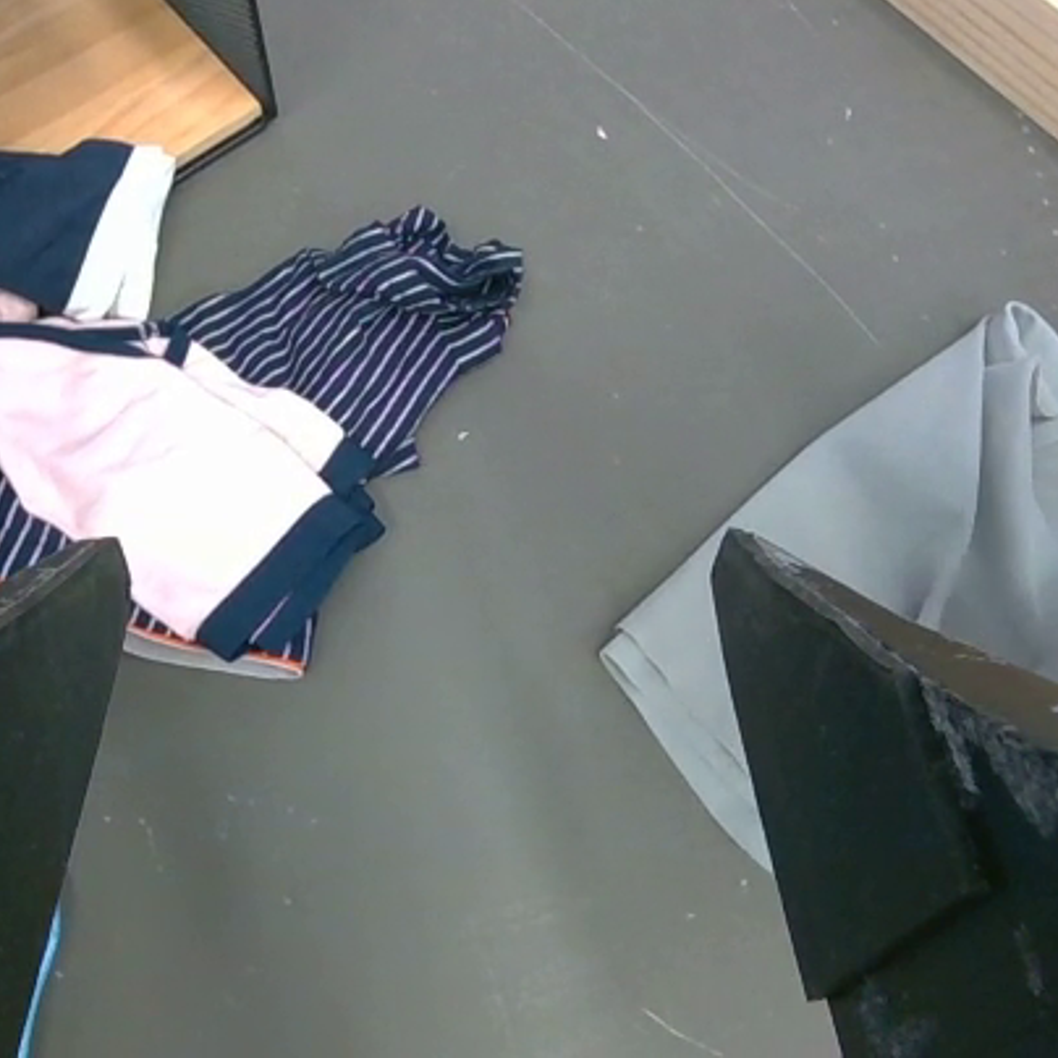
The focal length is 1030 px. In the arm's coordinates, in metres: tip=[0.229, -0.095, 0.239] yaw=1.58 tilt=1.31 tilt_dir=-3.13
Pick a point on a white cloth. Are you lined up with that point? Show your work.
White cloth: pixel (985, 501)
Going straight down, the gripper lands at: (425, 766)
Offset right in the picture ~ 0.214 m
Offset up in the picture ~ 0.096 m
Picture right, in the arm's axes = (cos(yaw), sin(yaw)) = (cos(1.58), sin(1.58)) = (-0.009, 1.000)
Picture up, in the arm's axes = (-sin(yaw), cos(yaw)) = (-1.000, -0.009)
Move = offset right * picture right + offset up * picture up = 0.214 * (-0.009, 1.000) + 0.096 * (-1.000, -0.009) = (-0.098, 0.213) m
Target = tip + move = (0.229, -0.095) + (-0.098, 0.213) = (0.131, 0.118) m
Length of the move = sqrt((-0.098)**2 + 0.213**2) = 0.234 m
Lined up (within 0.02 m)? 0.234 >= 0.02, so no
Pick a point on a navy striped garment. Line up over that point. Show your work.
Navy striped garment: pixel (362, 326)
Going straight down, the gripper lands at: (425, 766)
Offset right in the picture ~ -0.024 m
Offset up in the picture ~ 0.160 m
Picture right, in the arm's axes = (cos(yaw), sin(yaw)) = (cos(1.58), sin(1.58)) = (-0.009, 1.000)
Picture up, in the arm's axes = (-sin(yaw), cos(yaw)) = (-1.000, -0.009)
Move = offset right * picture right + offset up * picture up = -0.024 * (-0.009, 1.000) + 0.160 * (-1.000, -0.009) = (-0.160, -0.025) m
Target = tip + move = (0.229, -0.095) + (-0.160, -0.025) = (0.069, -0.120) m
Length of the move = sqrt((-0.160)**2 + (-0.025)**2) = 0.162 m
Lined up before the move (within 0.02 m)? 0.162 >= 0.02, so no
